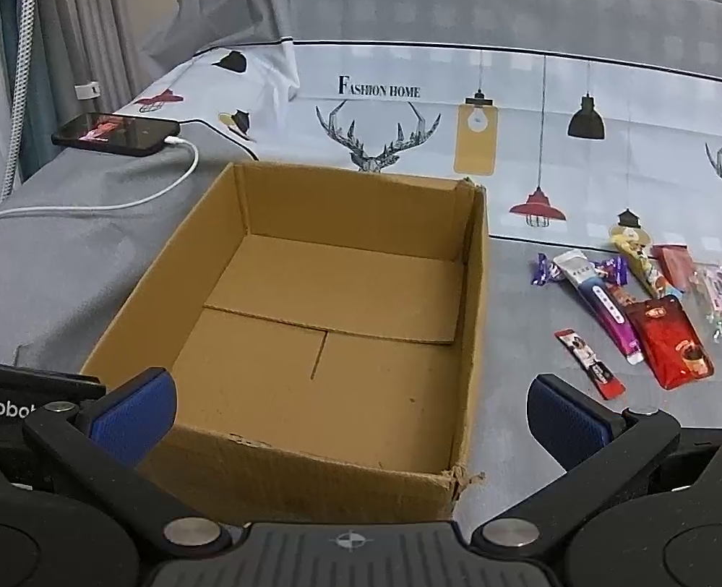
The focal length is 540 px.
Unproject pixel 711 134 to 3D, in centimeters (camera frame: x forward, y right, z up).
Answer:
(66.1, 52.7, 22.7)

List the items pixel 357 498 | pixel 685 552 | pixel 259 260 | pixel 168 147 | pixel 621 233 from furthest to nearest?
pixel 621 233 > pixel 259 260 > pixel 168 147 > pixel 357 498 > pixel 685 552

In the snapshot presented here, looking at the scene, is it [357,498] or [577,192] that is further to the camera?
[577,192]

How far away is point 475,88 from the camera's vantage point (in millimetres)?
740

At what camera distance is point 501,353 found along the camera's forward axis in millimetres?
537

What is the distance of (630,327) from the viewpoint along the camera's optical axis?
536 mm

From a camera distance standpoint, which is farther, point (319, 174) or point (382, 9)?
point (382, 9)

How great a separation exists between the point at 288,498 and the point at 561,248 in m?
0.471

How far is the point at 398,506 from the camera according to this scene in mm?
327

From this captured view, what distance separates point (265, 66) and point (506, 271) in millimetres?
465

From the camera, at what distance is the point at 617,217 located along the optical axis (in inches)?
27.11

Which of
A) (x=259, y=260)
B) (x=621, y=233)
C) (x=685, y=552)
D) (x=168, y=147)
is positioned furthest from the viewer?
(x=621, y=233)

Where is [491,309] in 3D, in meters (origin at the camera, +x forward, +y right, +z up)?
(0.585, 0.143, -0.018)

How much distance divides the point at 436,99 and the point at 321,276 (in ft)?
1.162

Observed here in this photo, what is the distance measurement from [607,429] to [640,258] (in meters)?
0.581

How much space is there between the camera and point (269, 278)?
22.92 inches

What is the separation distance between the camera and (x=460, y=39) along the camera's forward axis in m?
0.721

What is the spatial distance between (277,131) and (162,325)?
407mm

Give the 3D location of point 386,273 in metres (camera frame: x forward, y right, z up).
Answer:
(0.588, 0.027, 0.022)

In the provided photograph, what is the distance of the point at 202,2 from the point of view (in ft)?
2.602

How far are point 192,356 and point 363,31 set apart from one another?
1.786ft

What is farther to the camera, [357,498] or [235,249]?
[235,249]

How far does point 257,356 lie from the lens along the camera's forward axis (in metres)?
0.503
